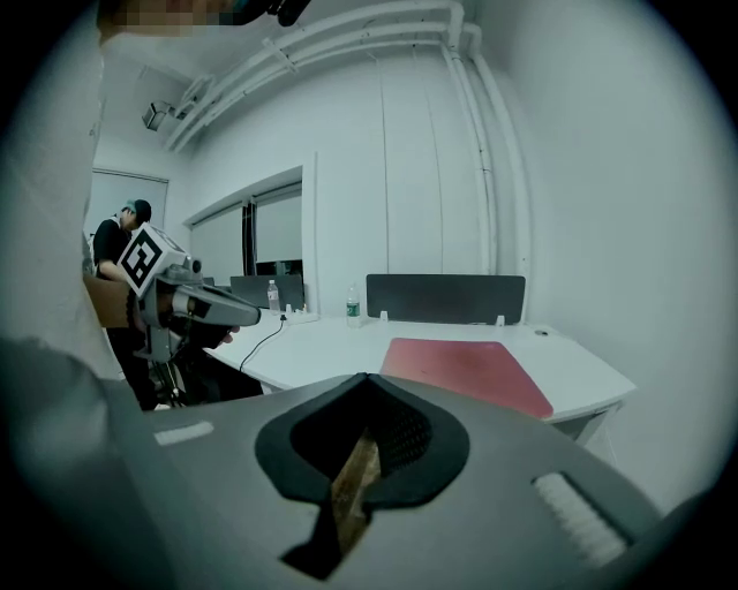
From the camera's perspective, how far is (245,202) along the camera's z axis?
1.412 metres

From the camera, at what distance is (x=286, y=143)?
1.042 m

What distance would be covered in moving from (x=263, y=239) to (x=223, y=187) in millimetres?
760

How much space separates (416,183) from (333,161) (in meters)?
0.563

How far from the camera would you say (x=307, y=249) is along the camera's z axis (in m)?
1.091

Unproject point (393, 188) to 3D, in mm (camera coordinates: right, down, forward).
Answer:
(141, -586, 914)

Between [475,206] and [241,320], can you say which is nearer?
[241,320]

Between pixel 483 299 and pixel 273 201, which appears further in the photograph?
pixel 273 201

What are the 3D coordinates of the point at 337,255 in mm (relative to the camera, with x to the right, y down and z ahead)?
(-200, -218, 1064)

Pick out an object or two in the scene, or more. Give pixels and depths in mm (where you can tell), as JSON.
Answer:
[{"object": "person", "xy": [117, 249]}, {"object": "mat", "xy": [468, 372], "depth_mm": 440}]

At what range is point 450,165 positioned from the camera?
80.5 centimetres

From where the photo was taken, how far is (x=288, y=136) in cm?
102.9

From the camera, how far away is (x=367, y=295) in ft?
3.042

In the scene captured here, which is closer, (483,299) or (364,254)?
(483,299)

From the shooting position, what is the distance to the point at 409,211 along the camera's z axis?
91.3cm

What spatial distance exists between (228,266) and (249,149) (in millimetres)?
1209

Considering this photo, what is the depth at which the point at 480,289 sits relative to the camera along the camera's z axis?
0.751 meters

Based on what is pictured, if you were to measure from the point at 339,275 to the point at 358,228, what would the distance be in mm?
312
